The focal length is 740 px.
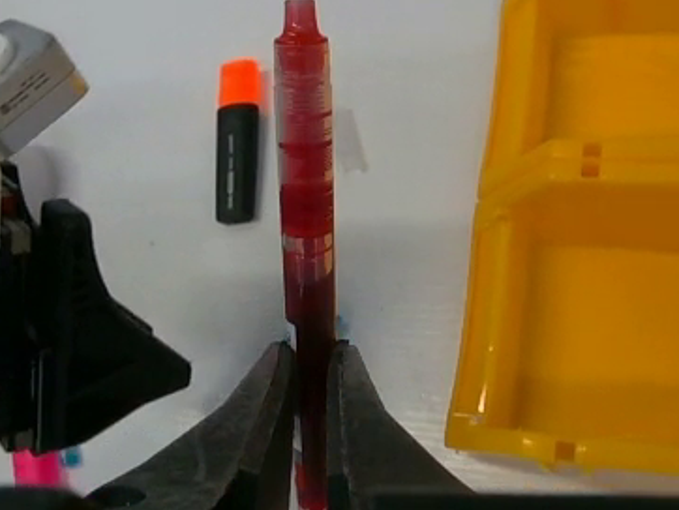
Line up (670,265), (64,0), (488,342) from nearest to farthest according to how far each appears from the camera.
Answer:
(488,342) < (670,265) < (64,0)

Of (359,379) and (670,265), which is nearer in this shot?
(359,379)

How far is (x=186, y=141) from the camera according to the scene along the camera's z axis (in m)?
0.475

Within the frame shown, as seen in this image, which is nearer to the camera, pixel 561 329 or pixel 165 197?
pixel 561 329

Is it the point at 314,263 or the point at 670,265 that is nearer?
the point at 314,263

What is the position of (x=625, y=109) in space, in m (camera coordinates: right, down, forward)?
(0.147, -0.074, 0.377)

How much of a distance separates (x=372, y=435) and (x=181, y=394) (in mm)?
341

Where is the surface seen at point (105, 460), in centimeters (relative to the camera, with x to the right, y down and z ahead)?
(-13.4, 11.8, 42.0)

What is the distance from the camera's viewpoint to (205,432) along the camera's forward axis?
96 mm

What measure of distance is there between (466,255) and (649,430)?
0.122 m

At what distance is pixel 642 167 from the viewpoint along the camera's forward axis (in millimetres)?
288

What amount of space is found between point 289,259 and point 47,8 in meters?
0.518

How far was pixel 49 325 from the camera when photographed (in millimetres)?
275

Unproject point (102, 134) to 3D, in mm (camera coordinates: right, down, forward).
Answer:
(-162, -82, 503)

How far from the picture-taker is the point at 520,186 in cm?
32.0

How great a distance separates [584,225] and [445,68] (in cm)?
14.0

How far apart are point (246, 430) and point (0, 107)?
0.185 m

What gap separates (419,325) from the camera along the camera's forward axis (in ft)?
1.252

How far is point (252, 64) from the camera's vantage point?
46.1 cm

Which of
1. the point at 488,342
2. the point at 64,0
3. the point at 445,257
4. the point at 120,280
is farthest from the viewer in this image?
the point at 64,0

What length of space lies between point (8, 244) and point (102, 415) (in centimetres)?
9.3

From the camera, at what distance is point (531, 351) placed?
1.160ft

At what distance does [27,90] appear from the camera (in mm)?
241
